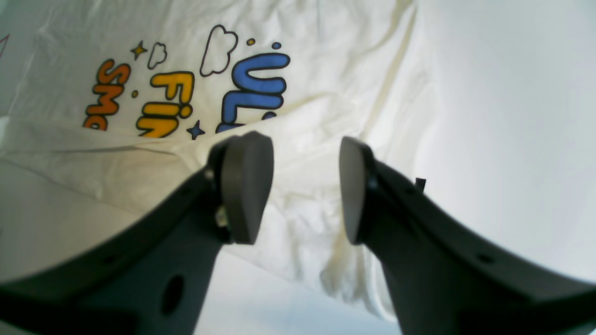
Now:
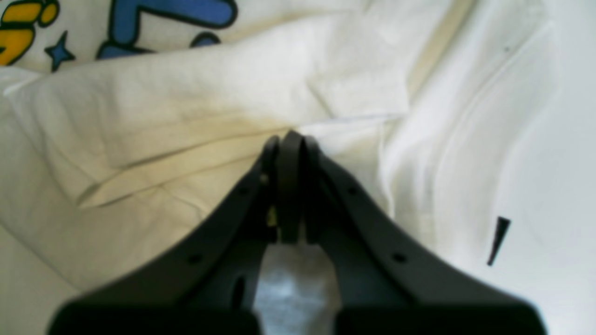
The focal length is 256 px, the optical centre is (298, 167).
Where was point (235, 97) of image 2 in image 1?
[281, 152]
